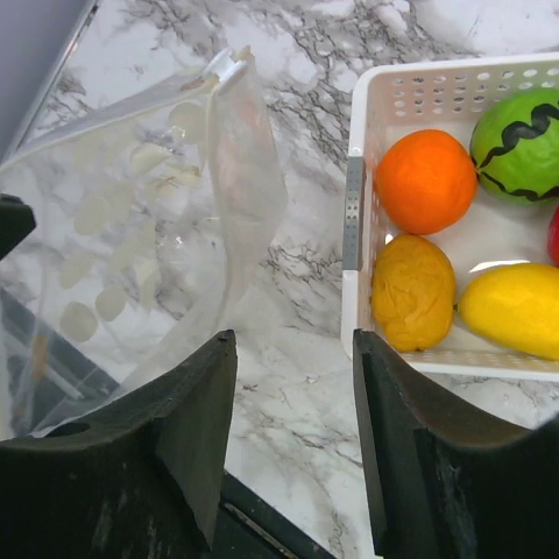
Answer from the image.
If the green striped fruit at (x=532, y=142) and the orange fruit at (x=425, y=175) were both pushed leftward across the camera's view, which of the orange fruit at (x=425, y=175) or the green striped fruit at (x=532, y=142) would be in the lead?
the orange fruit

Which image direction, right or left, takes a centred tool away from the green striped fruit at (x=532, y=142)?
left

